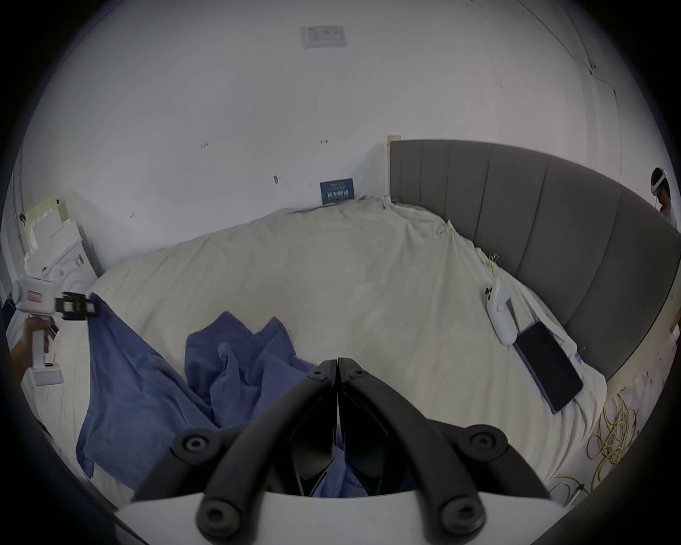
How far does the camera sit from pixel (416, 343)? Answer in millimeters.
I'd say 294mm.

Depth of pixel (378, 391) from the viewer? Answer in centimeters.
It's roughly 7.1cm from the lens.

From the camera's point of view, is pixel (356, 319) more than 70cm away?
No

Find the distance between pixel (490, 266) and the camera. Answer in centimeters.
Somewhere near 38.4cm.

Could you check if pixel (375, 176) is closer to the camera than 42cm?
No

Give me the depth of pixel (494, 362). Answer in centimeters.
23.7cm.

